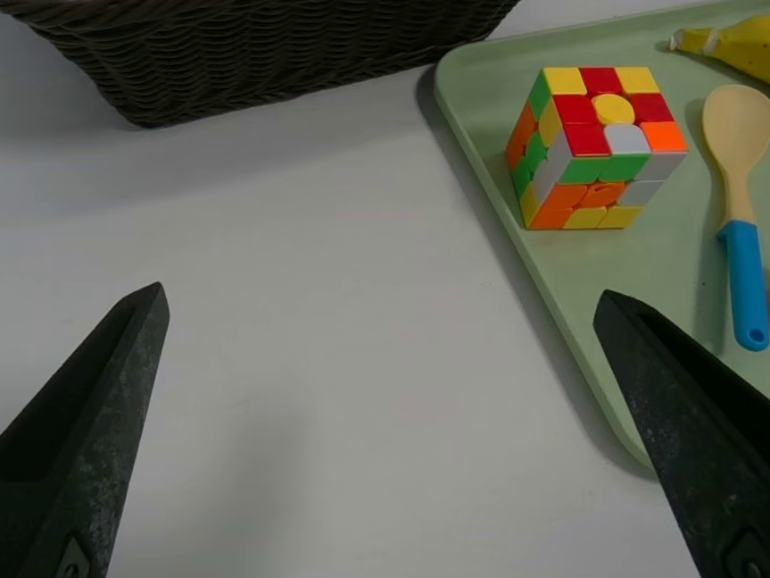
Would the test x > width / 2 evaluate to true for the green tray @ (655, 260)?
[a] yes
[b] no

a

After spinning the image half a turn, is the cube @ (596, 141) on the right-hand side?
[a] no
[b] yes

a

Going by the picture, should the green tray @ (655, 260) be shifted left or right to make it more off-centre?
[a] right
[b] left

a

